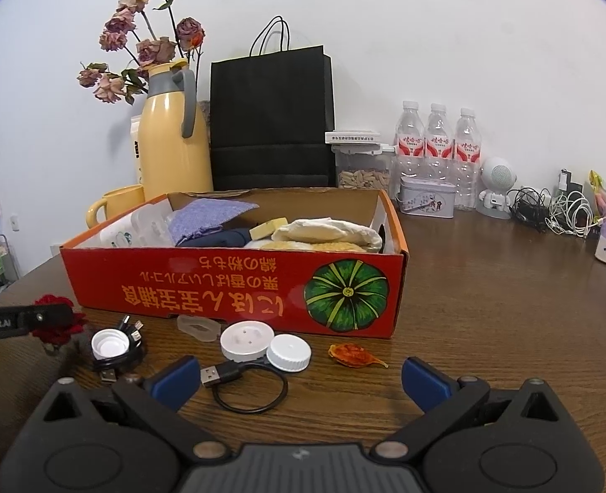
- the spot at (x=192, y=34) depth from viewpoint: 472 millimeters
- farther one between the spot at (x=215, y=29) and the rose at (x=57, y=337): the spot at (x=215, y=29)
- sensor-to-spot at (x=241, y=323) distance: 229 millimeters
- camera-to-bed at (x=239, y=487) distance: not in this picture
